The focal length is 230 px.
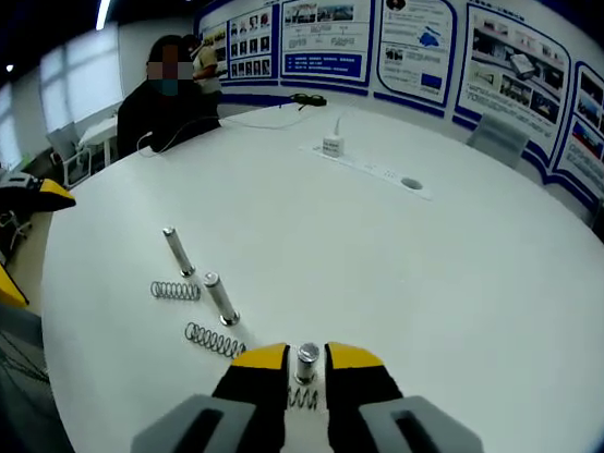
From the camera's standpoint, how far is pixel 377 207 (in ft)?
1.020

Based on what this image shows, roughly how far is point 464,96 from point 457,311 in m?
1.968

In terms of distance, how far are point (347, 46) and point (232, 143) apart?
6.767 ft

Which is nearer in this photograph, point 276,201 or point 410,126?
point 276,201

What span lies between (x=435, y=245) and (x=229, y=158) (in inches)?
15.92

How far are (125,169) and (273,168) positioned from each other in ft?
1.335

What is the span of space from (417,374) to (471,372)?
58 millimetres

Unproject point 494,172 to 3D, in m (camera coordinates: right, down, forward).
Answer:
(0.583, -0.174, 0.502)

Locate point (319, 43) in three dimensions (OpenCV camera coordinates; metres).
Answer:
(0.171, -1.951, 1.847)

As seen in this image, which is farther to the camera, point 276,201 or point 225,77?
point 225,77

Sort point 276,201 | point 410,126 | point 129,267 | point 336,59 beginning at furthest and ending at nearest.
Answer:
point 336,59 > point 410,126 > point 276,201 > point 129,267

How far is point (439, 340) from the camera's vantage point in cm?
15.9

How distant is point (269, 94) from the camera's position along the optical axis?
107.23 inches

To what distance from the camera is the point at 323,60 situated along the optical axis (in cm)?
196.7

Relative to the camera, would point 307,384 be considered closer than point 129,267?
Yes

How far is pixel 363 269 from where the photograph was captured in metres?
0.225

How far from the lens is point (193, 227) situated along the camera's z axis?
0.897ft

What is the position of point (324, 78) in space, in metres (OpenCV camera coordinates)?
(0.228, -1.601, 2.102)

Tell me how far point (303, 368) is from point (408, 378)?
3.62 inches

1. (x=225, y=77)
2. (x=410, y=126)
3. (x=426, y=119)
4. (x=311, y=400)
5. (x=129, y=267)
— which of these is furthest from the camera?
(x=225, y=77)

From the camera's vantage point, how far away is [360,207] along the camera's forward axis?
31.0cm

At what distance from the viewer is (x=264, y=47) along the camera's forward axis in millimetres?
2292

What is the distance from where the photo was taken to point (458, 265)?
0.745ft
